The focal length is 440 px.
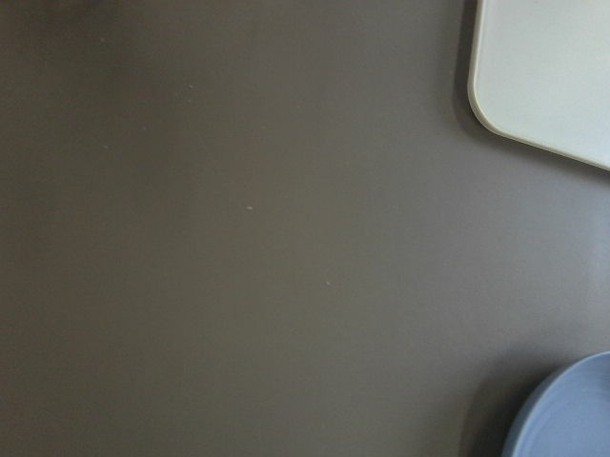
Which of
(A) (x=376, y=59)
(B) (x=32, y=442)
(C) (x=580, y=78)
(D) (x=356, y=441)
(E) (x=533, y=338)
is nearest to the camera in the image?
(B) (x=32, y=442)

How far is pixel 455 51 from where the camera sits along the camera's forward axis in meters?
0.356

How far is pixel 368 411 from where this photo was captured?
31.5 cm

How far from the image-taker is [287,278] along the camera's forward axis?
0.303 meters

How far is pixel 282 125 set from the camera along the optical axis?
0.309m

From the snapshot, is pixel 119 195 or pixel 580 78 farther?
pixel 580 78

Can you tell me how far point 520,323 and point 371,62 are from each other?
239 mm

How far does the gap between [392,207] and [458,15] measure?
0.171m

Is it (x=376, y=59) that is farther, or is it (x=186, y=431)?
(x=376, y=59)

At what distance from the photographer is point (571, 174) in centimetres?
38.4

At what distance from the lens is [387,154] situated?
332 millimetres

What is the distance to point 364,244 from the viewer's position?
1.056ft

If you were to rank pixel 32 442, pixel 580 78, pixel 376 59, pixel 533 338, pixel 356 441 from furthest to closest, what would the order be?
pixel 580 78 → pixel 533 338 → pixel 376 59 → pixel 356 441 → pixel 32 442

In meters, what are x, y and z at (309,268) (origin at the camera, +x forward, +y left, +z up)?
(0.308, -0.003, -0.026)

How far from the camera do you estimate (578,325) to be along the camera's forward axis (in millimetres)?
376

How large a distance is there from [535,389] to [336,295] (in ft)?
0.622

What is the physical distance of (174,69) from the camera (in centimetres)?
28.9

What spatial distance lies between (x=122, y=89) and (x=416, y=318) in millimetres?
256

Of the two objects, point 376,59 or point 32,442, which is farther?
point 376,59

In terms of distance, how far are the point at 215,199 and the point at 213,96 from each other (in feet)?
0.226

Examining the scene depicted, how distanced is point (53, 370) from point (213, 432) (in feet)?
0.338

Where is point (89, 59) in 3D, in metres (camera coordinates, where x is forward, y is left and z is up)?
(0.273, 0.134, 0.106)

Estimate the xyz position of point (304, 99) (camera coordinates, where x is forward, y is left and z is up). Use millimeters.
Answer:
(315, 1, 94)
